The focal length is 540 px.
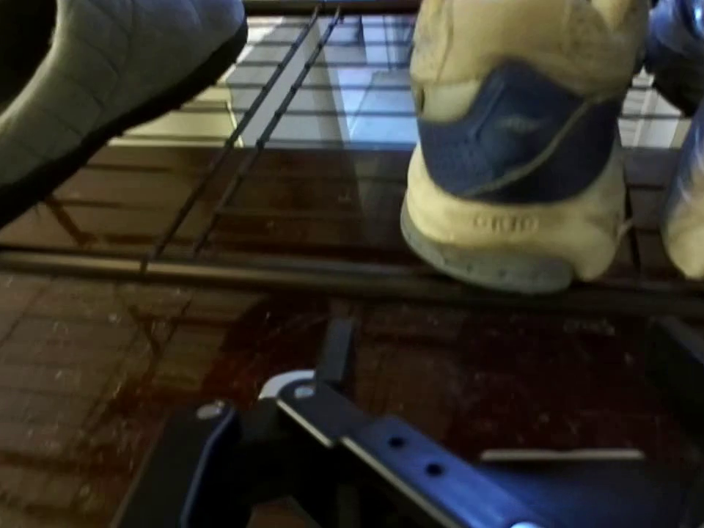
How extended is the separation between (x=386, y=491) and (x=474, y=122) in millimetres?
114

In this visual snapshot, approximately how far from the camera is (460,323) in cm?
36.1

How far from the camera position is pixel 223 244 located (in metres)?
0.46

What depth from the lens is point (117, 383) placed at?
1.242 feet

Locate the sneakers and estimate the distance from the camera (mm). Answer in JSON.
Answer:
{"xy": [515, 140], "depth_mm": 159}

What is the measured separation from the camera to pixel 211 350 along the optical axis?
38.4 cm

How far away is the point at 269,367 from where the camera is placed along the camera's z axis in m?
0.37

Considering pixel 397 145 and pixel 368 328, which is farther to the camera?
pixel 397 145

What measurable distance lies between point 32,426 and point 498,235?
334mm

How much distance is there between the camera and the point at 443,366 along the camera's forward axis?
0.34 metres

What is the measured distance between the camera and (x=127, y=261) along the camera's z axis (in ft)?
0.82

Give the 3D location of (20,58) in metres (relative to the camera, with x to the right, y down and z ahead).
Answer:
(-0.170, -0.106, 0.296)

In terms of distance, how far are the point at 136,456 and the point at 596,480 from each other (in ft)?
1.03

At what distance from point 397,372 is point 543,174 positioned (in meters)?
0.21

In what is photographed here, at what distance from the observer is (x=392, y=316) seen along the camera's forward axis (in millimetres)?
375

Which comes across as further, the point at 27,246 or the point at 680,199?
the point at 27,246

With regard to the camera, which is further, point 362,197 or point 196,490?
point 362,197

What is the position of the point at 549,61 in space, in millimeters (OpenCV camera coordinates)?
(55, -56, 146)
